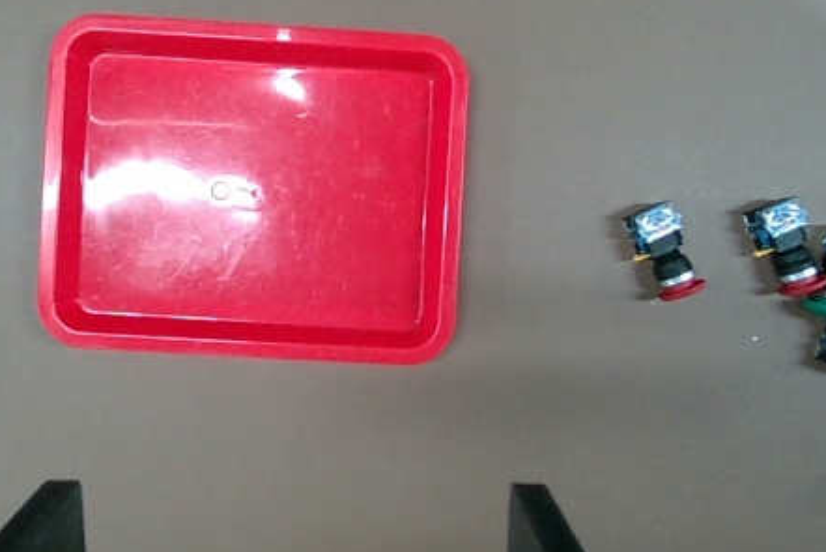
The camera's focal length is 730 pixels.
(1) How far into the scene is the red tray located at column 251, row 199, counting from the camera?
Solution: It's roughly 60.2 cm from the lens.
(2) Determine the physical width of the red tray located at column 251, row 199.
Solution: 33.0 cm, roughly.
